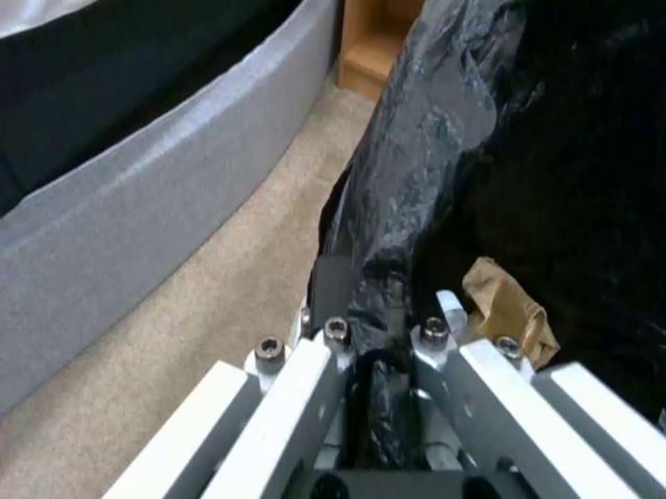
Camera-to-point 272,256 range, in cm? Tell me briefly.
Roughly 60.9 centimeters.
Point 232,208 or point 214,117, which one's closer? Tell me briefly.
Point 214,117 is in front.
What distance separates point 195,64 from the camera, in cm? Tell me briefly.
Point 195,64 sits about 50.0 centimeters away.
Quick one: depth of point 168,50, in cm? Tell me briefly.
Roughly 45.6 centimeters.
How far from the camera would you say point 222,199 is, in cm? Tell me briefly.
About 59.8 centimeters.
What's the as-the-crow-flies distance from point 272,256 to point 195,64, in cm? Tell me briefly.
26.0 centimeters or so.
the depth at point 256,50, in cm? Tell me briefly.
I'd estimate 59.4 centimeters.
